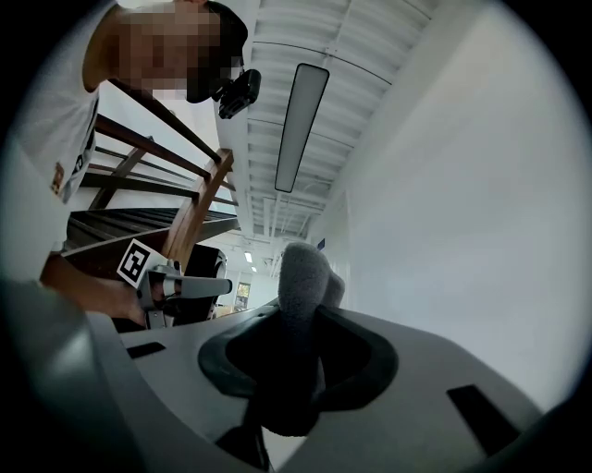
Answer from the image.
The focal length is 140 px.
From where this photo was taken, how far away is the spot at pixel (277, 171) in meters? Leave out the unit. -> 1.31
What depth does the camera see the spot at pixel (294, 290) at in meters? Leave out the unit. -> 0.10
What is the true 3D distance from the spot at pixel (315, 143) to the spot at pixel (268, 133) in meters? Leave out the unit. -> 0.52
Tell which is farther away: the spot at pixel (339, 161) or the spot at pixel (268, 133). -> spot at pixel (339, 161)
